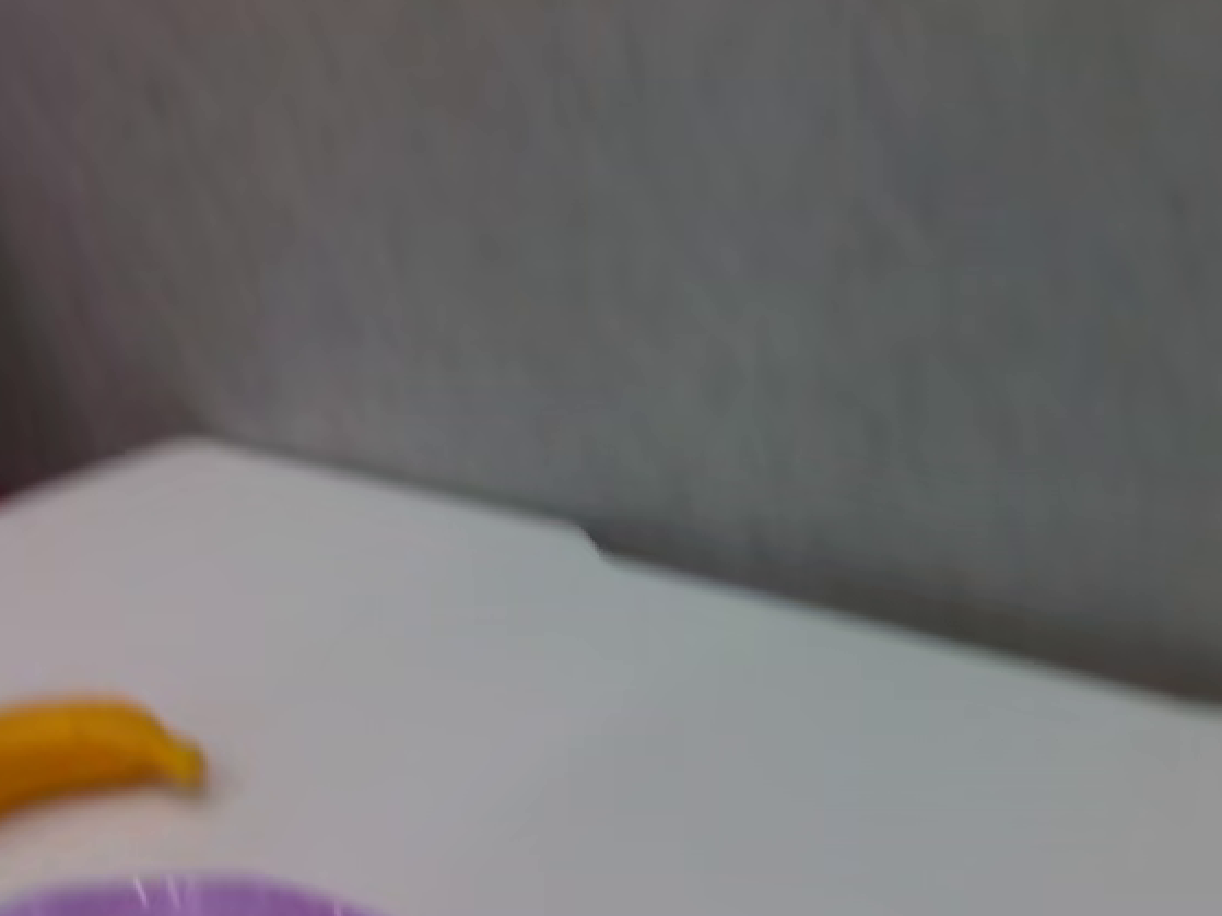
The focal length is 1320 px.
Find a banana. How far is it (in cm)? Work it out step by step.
Position in the image: (51, 748)
Opposite edges: (81, 699), (95, 790)
Apparent size = √((95 − 81)² + (790 − 699)²) = 92 px
Real size ≈ 3.7 cm
Distance = focal length × real size ÷ apparent size = 1320 × 3.7 ÷ 92 = 53.1 cm
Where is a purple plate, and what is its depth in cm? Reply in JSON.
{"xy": [167, 910], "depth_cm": 38.0}
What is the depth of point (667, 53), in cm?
59.4
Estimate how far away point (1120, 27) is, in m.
0.476
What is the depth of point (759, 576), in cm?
67.5
